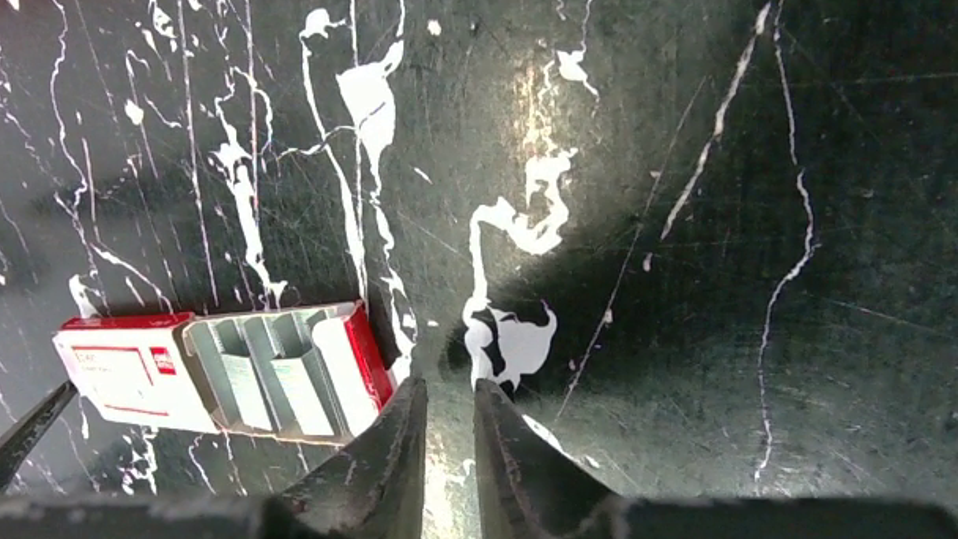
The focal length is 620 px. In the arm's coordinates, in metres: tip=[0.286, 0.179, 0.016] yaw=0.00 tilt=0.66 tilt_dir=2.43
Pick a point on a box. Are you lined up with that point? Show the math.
Box: at (298, 375)
Spot straight below the gripper: (465, 383)
Error right in the picture ≈ -0.043 m
Error up in the picture ≈ -0.004 m
Picture right, in the arm's axes = (cos(yaw), sin(yaw)) = (cos(0.00), sin(0.00)) = (1.000, 0.000)
Picture up, in the arm's axes = (-sin(yaw), cos(yaw)) = (0.000, 1.000)
Move = error right × picture right + error up × picture up = -0.043 × (1.000, 0.000) + (-0.004) × (0.000, 1.000) = (-0.043, -0.004) m
Target = tip + move = (0.286, 0.179) + (-0.043, -0.004) = (0.243, 0.175) m
Distance to move = √((-0.043)² + (-0.004)²) = 0.043 m
Lined up (within 0.02 m)? 0.043 ≥ 0.02, so no
